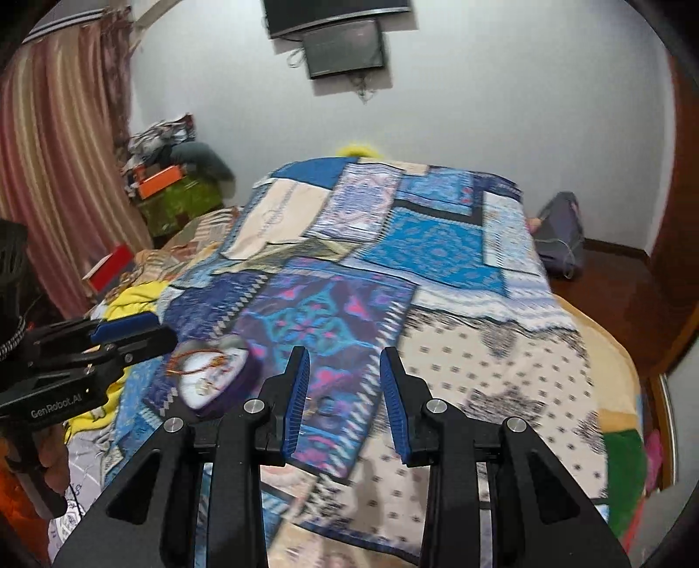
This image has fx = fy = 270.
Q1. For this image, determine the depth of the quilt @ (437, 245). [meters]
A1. 0.529 meters

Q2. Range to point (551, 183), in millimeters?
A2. 1060 millimeters

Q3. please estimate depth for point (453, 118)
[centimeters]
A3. 105.9 centimeters

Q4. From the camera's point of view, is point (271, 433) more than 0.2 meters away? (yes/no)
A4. no

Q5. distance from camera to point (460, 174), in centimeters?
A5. 64.2 centimeters

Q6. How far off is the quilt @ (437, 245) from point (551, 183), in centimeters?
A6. 120.2 centimeters

